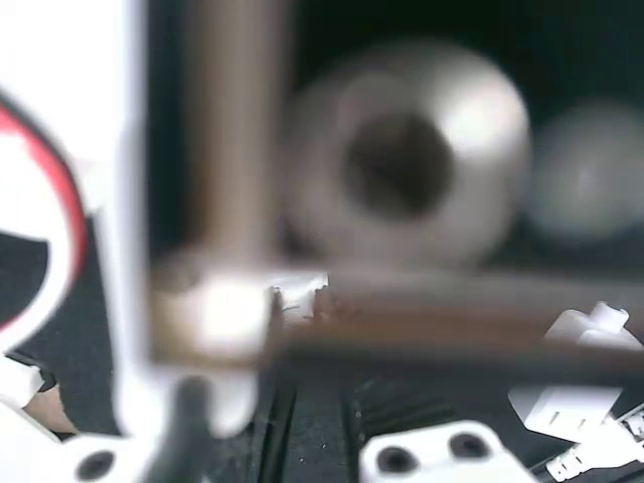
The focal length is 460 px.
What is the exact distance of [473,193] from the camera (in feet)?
0.53

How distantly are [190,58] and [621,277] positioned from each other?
0.17 m

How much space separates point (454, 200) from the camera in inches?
6.41

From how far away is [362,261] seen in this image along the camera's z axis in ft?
0.57

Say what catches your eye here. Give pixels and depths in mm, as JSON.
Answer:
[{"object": "plug", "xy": [574, 401], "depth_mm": 183}]

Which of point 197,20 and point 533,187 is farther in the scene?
point 533,187

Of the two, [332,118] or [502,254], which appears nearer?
[332,118]

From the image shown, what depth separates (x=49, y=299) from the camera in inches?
7.10

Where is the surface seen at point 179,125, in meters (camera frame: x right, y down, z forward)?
(-0.044, -0.035, 0.145)

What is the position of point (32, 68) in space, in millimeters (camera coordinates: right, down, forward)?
(-87, -51, 141)

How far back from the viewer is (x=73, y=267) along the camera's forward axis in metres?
0.17

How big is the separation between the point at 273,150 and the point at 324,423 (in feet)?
0.43

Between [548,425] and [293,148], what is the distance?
15.2 centimetres

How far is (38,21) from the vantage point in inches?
5.30

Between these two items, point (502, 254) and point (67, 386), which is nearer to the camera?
point (502, 254)

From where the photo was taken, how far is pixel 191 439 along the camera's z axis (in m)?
0.08

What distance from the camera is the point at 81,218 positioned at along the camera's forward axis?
16.4 centimetres

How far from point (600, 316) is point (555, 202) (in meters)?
0.06
